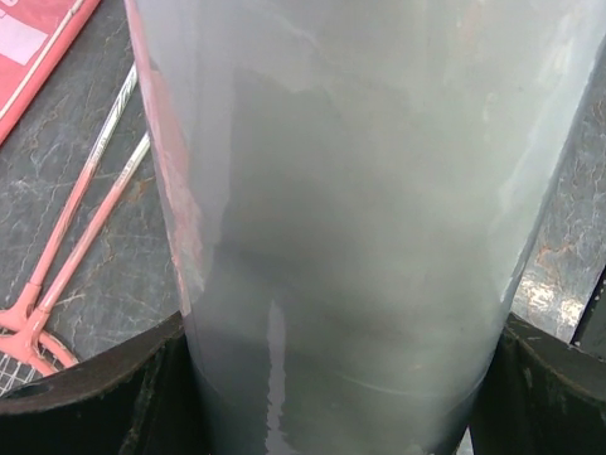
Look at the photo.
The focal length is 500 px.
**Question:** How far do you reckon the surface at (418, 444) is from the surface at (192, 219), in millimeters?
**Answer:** Around 60mm.

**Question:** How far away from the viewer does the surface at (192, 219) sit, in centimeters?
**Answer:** The depth is 7.5cm.

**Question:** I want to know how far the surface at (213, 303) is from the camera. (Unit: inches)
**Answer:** Roughly 3.2in from the viewpoint.

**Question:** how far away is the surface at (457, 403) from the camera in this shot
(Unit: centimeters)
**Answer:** Estimated at 9.3cm.

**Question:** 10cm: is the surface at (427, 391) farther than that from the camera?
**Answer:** No

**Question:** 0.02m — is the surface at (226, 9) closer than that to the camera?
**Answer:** No

